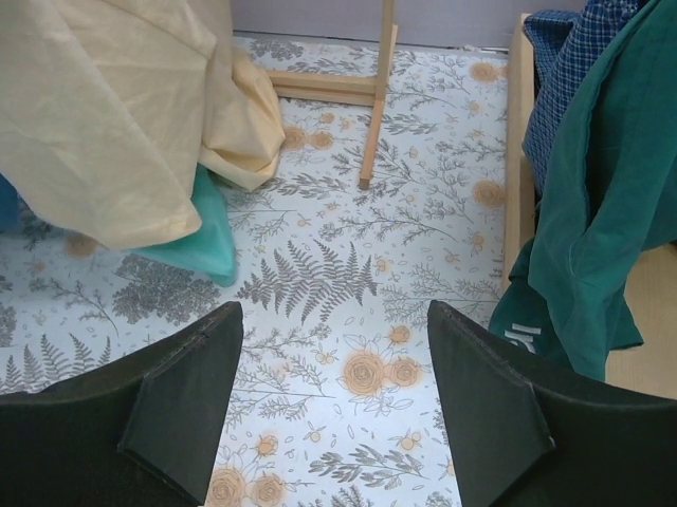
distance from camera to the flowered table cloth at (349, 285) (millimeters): 464
